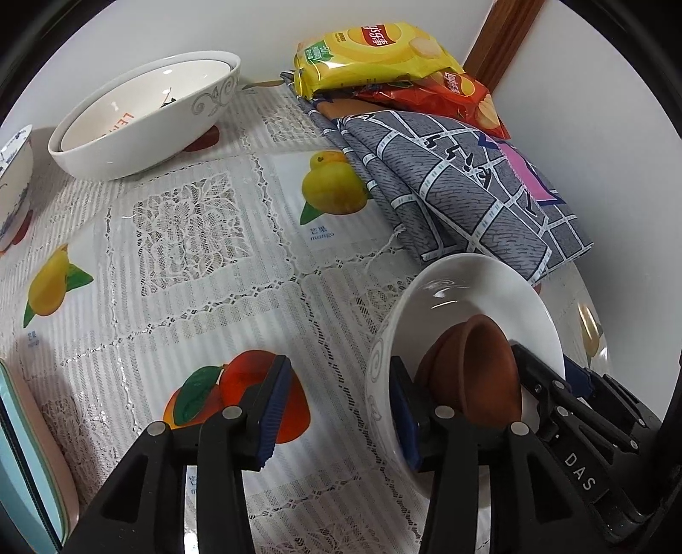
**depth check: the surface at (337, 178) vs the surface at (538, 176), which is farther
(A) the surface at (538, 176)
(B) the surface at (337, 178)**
(A) the surface at (538, 176)

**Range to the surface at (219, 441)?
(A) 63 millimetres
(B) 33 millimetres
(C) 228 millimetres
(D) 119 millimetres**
(A) 63 millimetres

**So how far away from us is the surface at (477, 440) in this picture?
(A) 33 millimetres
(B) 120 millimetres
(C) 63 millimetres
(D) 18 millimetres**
(C) 63 millimetres

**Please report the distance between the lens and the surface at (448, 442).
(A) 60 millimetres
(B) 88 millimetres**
(A) 60 millimetres

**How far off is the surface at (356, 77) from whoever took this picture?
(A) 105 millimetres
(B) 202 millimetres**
(B) 202 millimetres

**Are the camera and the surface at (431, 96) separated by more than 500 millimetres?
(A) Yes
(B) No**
(B) No

